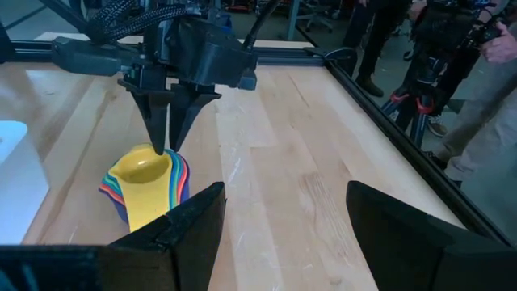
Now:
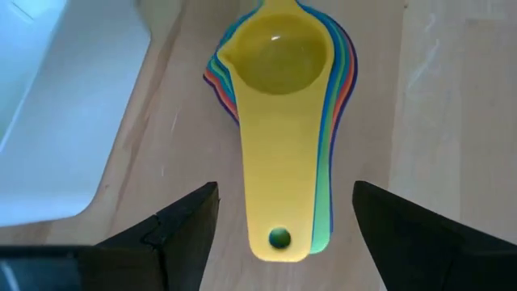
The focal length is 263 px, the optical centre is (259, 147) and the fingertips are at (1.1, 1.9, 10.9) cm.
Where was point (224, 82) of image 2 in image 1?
[113, 186]
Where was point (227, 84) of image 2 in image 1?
[116, 186]
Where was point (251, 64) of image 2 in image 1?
[129, 175]
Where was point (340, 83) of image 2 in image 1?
[179, 175]
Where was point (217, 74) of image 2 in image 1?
[109, 183]
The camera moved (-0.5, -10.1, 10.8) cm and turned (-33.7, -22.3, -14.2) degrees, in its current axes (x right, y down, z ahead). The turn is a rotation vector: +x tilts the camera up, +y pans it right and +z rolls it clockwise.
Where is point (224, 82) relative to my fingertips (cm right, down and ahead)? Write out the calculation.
Same point in image 1: (113, 186)
Lens distortion: small
Corrected for the turn = (113, 186) rotated by (33.7, 22.3, 14.2) degrees = (235, 2)
Parallax in y = 2 - 82 = -80 px
Pixels from centre = 2 - 147 = -145 px
Depth = (focal length * move down - pixels from centre * move ahead) / parallax = (263 * (-10.1) - (-145) * 10.8) / (-80) = (-2656.3 - (-1566)) / (-80) = -1090.3 / (-80) = 13.6 cm
Right of the camera = (x - centre x) * depth / focal length = (224 - 259) * 13.6 / 263 = -1.8 cm
Down from the camera = (y - centre y) * depth / focal length = (82 - 147) * 13.6 / 263 = -3.4 cm
Offset = (right, down, depth) - fingertips = (-1.8, -3.4, 13.6) - (1.1, 1.9, 10.9) = (-2.9, -5.3, 2.7) cm
Is that point where the fingertips would close? no
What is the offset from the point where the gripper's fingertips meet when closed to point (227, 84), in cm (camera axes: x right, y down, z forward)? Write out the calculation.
Same point in image 1: (116, 186)
Lens distortion: small
Corrected for the turn = (116, 186) rotated by (33.7, 22.3, 14.2) degrees = (237, 2)
Parallax in y = 2 - 84 = -82 px
Pixels from centre = 2 - 147 = -145 px
Depth = (focal length * move down - pixels from centre * move ahead) / parallax = (263 * (-10.1) - (-145) * 10.8) / (-82) = (-2656.3 - (-1566)) / (-82) = -1090.3 / (-82) = 13.3 cm
Right of the camera = (x - centre x) * depth / focal length = (227 - 259) * 13.3 / 263 = -1.6 cm
Down from the camera = (y - centre y) * depth / focal length = (84 - 147) * 13.3 / 263 = -3.2 cm
Offset = (right, down, depth) - fingertips = (-1.6, -3.2, 13.3) - (1.1, 1.9, 10.9) = (-2.7, -5.1, 2.4) cm
Is that point where the fingertips would close? no
